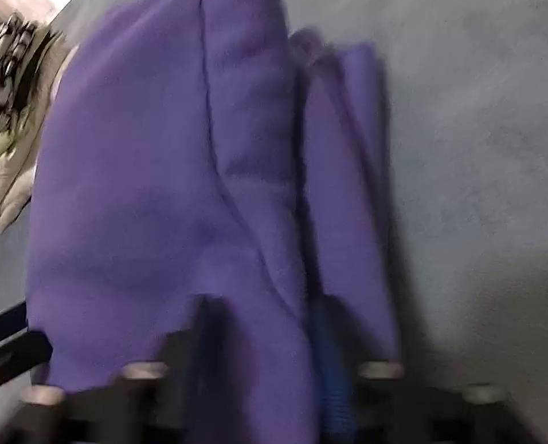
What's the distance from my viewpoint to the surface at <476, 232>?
5.5 inches

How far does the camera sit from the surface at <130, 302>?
5.1 inches

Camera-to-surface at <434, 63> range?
6.9 inches

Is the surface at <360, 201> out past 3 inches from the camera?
Yes

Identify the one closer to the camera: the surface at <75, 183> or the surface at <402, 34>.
The surface at <75, 183>

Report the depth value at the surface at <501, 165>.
5.5 inches

